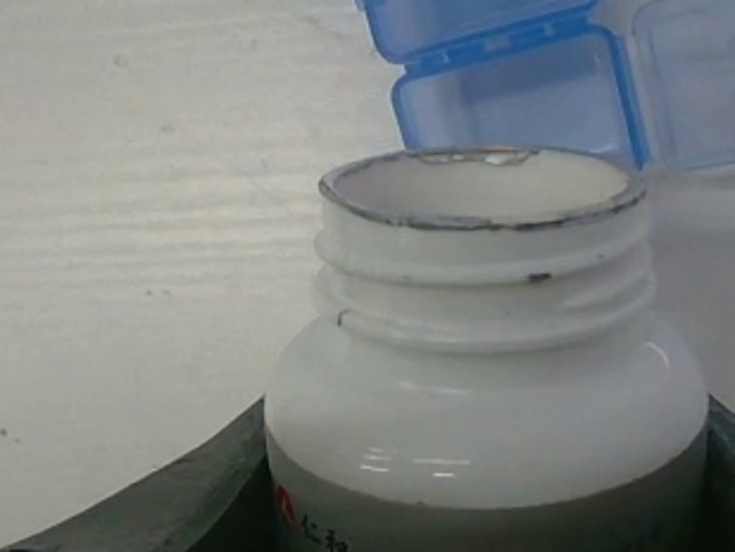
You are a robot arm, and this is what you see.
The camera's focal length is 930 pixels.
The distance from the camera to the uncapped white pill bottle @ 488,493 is 8.4 centimetres.
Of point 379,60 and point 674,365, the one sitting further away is point 379,60.
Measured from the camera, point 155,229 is 19.4 centimetres away.
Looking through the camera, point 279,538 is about 10.5 centimetres away.
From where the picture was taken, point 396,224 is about 8.6 centimetres away.
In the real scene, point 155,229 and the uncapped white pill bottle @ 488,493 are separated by 12.5 centimetres, point to point.
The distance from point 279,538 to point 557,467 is 3.6 centimetres.
